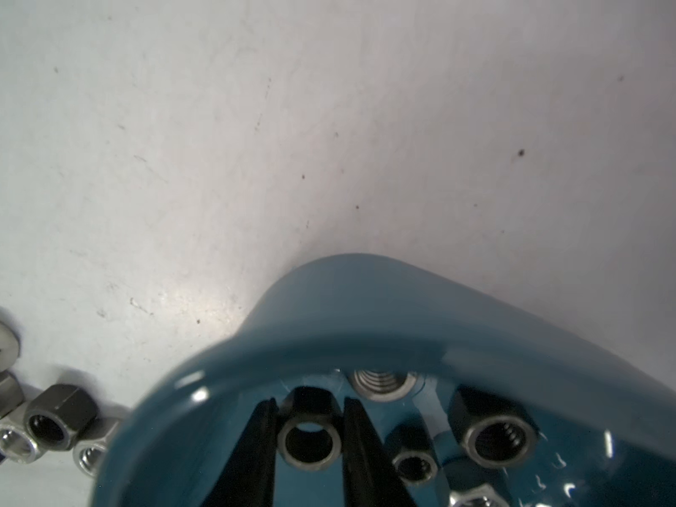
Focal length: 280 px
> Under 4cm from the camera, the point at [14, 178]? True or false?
False
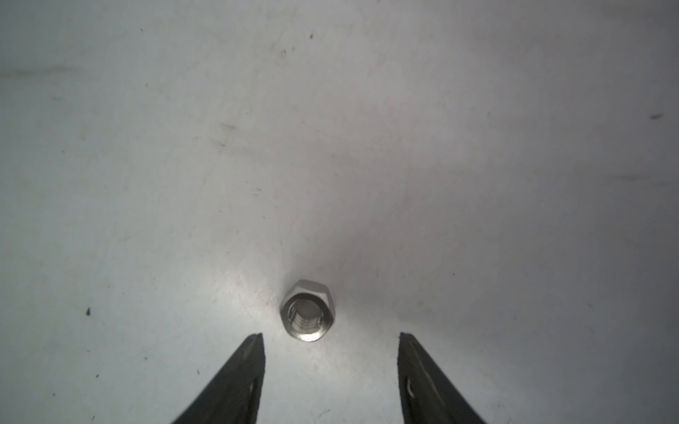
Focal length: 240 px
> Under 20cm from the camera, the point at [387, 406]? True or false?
True
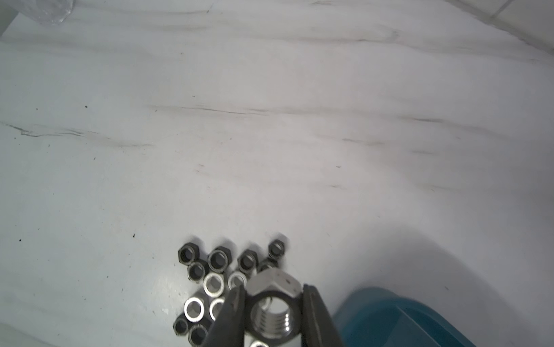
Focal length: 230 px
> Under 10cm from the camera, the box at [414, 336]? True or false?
False
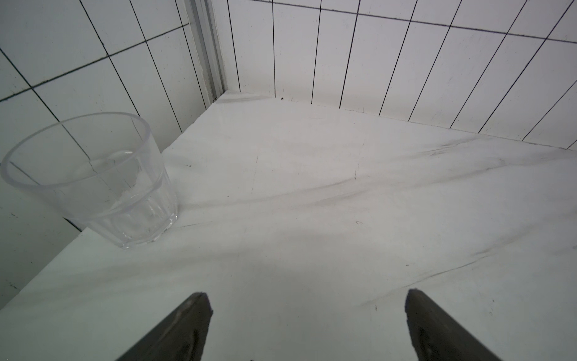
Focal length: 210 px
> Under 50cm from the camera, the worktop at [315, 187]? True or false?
True
